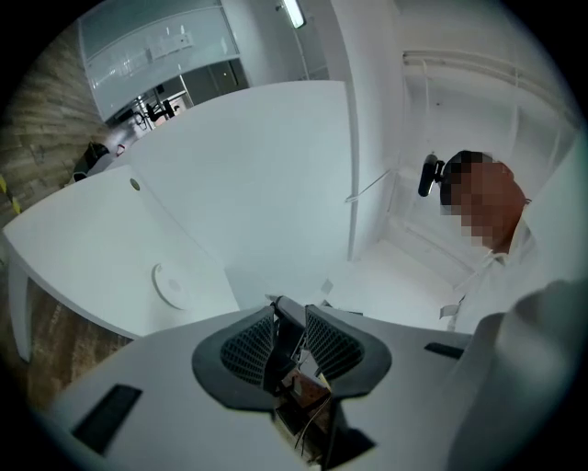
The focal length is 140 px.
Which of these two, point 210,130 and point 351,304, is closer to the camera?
point 210,130

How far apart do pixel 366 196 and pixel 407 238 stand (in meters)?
1.42

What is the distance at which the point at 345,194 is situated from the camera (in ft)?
4.26

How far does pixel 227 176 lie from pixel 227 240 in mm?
392

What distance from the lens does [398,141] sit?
1317 mm

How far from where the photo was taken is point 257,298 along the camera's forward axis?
1307mm

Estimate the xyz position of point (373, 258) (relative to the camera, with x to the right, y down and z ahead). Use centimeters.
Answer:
(141.0, 39.5, 225.3)

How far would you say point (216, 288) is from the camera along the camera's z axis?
2.007ft

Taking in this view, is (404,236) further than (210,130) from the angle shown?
Yes

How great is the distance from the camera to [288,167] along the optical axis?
82.1 centimetres

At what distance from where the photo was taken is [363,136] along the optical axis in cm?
96.9

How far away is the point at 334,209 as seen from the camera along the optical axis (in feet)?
4.29

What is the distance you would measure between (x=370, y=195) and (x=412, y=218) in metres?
1.08

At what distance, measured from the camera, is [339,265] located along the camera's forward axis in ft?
6.92

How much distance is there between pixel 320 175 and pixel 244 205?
602 mm

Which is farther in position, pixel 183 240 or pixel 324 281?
pixel 324 281

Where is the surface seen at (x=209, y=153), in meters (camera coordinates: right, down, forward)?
(-0.399, -0.388, 0.535)

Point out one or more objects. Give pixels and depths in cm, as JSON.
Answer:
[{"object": "plate", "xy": [168, 285], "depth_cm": 30.1}]
